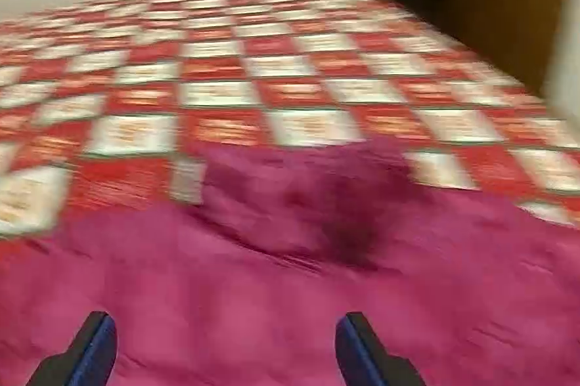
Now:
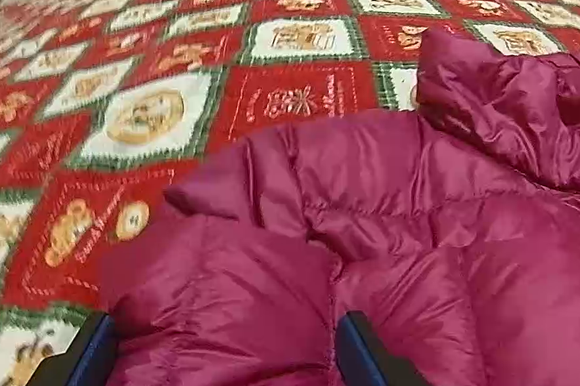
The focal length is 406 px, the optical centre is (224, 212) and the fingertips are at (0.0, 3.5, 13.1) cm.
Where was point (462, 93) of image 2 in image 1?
[211, 192]
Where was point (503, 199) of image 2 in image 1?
[221, 262]
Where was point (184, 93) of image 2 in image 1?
[44, 183]
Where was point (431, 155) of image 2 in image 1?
[181, 234]
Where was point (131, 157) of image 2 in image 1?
[11, 232]
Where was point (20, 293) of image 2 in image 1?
out of view
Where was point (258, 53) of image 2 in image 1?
[98, 148]
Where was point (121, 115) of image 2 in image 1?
[2, 197]
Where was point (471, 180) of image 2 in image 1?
[204, 250]
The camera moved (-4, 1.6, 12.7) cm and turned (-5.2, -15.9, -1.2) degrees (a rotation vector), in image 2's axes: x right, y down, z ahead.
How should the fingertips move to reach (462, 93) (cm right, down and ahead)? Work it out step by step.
Match in image 1: (211, 192)
Lens distortion: too large to triangulate
Estimated depth ~ 16.3 cm
Right of the camera ~ 11.4 cm
Down from the camera ~ -5.7 cm
Offset = (right, down, depth) - fingertips = (11.4, -5.7, 16.3) - (0.0, 3.5, 13.1) = (11.4, -9.2, 3.2) cm
Between the fingers? no
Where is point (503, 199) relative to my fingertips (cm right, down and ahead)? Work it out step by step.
Match in image 1: (221, 262)
Lens distortion: too large to triangulate
Estimated depth ~ 13.7 cm
Right of the camera ~ 11.4 cm
Down from the camera ~ -0.5 cm
Offset = (right, down, depth) - fingertips = (11.4, -0.5, 13.7) - (0.0, 3.5, 13.1) = (11.4, -4.0, 0.6) cm
Between the fingers? no
